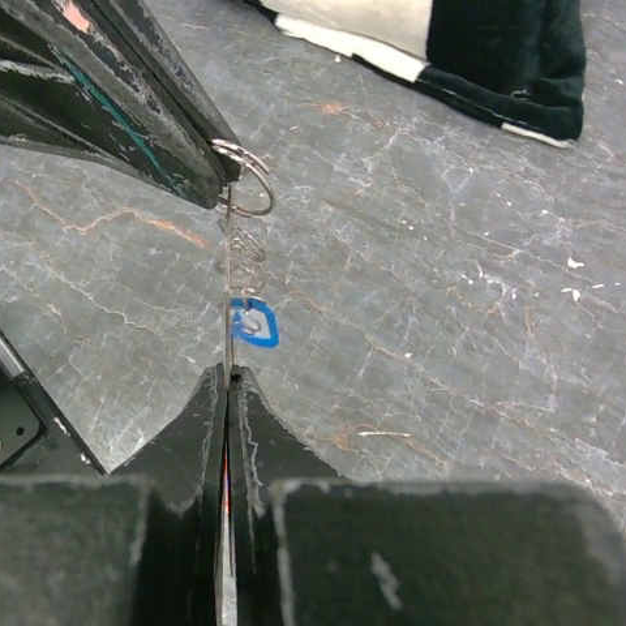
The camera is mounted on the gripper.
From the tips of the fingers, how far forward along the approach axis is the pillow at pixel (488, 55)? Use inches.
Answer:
Around 14.0 inches
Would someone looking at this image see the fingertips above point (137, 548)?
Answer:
Yes
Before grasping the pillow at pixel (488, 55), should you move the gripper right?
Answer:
Yes
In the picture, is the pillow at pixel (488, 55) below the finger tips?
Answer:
No
